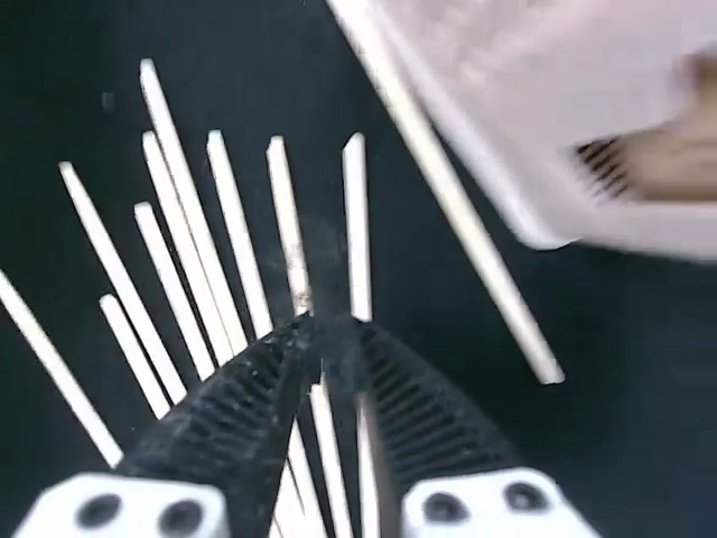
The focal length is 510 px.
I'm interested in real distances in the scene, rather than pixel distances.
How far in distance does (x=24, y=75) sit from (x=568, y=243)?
212 mm

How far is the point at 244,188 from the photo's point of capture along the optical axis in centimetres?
19.0

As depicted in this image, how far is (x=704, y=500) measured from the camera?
23.4 centimetres

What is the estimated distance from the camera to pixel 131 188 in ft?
0.605

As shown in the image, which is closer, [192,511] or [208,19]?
[192,511]

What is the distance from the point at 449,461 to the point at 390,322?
0.379ft

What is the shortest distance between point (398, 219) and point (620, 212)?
79mm

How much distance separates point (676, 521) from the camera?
0.763 ft

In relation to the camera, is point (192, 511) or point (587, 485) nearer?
point (192, 511)

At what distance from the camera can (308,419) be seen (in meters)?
0.204

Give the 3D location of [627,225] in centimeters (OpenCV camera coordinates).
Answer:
(8.0, -1.0, 14.8)

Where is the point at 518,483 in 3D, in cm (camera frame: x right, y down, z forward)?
(2.5, 3.4, 7.8)

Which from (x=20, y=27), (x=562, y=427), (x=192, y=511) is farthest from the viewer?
(x=562, y=427)

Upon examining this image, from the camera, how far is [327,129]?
192 millimetres

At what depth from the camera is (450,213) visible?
0.202 metres

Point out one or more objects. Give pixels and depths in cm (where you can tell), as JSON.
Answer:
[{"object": "loose chopsticks", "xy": [243, 249], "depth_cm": 19.2}, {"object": "basket", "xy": [527, 124]}]

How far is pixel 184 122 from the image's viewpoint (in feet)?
0.606

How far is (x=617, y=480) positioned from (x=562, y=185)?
0.473 ft
